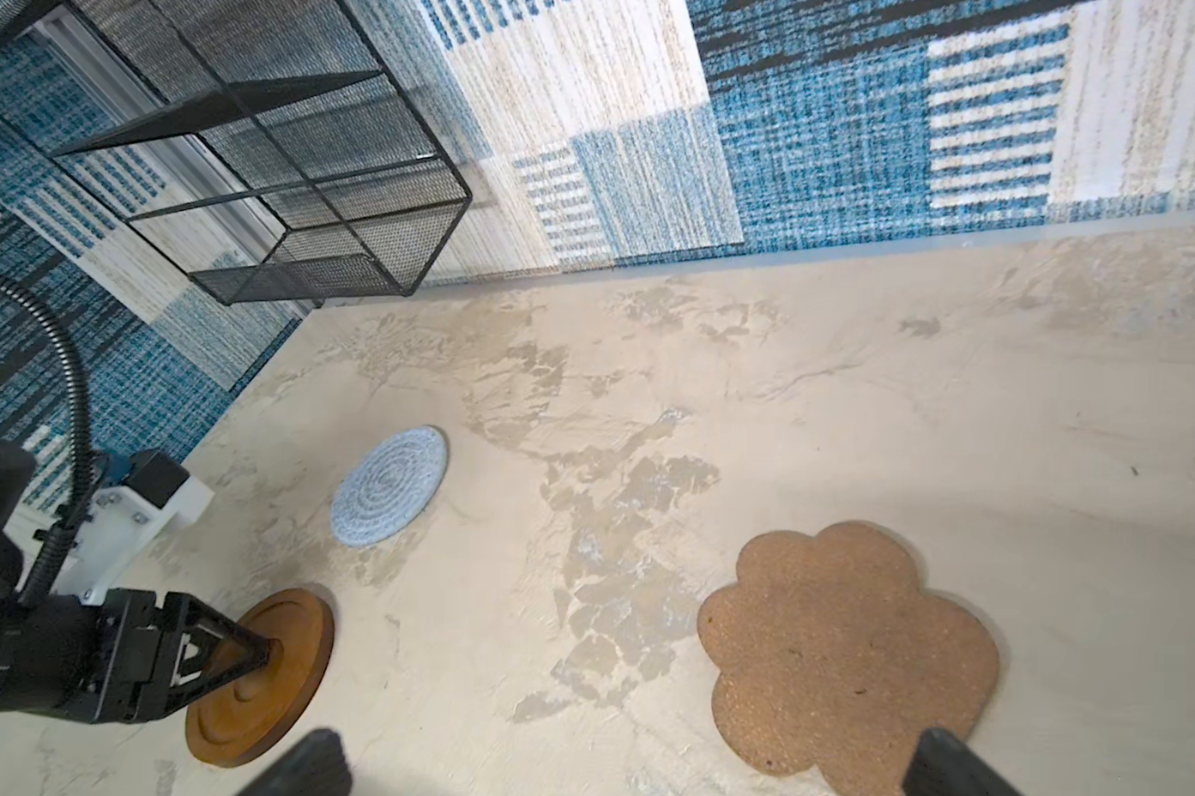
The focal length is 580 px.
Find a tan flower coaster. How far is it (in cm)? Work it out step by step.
Location: (848, 653)
Edges: (761, 771), (917, 557)
Size in pixels = √((917 − 761)² + (771 − 557)²) = 265 px
Actual size ≈ 11.5 cm
Depth = focal length × actual size ÷ size in pixels = 580 × 11.5 ÷ 265 = 25.2 cm
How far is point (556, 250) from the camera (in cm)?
58.2
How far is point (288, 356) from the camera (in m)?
0.714
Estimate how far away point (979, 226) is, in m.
0.409
